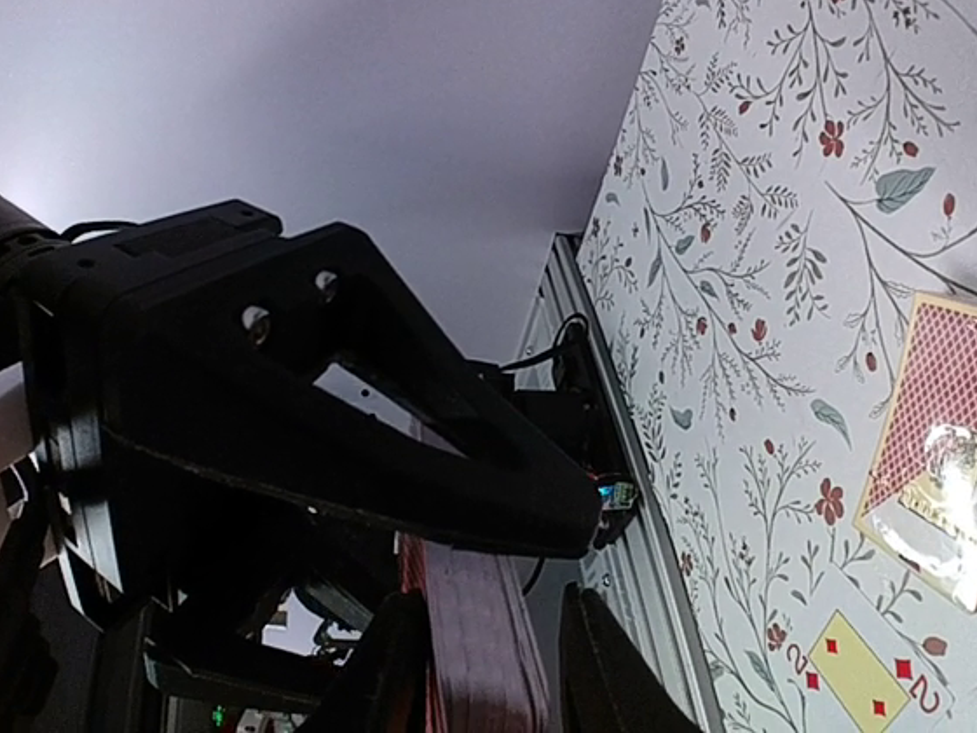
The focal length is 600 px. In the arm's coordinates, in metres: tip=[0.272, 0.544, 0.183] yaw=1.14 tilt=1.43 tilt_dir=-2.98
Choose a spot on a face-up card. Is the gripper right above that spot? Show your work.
Face-up card: pixel (848, 655)
Going straight down, the gripper lands at: (492, 616)
Gap right in the picture ≈ -0.090 m (measured in the arm's xy plane; from this camera angle, the point appears right of the landing spot)
Gap up in the picture ≈ -0.034 m
Picture right, in the arm's axes = (cos(yaw), sin(yaw)) = (cos(1.14), sin(1.14)) = (0.418, 0.909)
Picture up, in the arm's axes = (-sin(yaw), cos(yaw)) = (-0.909, 0.418)
Move = gap right × picture right + gap up × picture up = -0.090 × (0.418, 0.909) + (-0.034) × (-0.909, 0.418) = (-0.007, -0.096) m
New position = tip + move = (0.272, 0.544) + (-0.007, -0.096) = (0.265, 0.448) m
Distance to move = √((-0.007)² + (-0.096)²) = 0.096 m
Lined up (within 0.02 m)? 0.096 ≥ 0.02, so no
